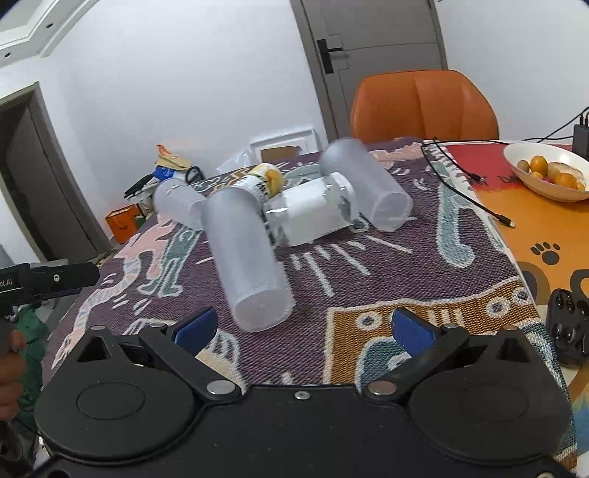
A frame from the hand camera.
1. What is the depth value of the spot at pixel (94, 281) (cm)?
~16.2 centimetres
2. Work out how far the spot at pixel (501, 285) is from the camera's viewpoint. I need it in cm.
~19.3 centimetres
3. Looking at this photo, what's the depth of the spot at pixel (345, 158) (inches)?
~13.8 inches
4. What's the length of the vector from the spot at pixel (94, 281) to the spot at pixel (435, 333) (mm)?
~218 millimetres
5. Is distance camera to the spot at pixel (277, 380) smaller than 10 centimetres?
no
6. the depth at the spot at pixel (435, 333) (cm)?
~9.0 centimetres
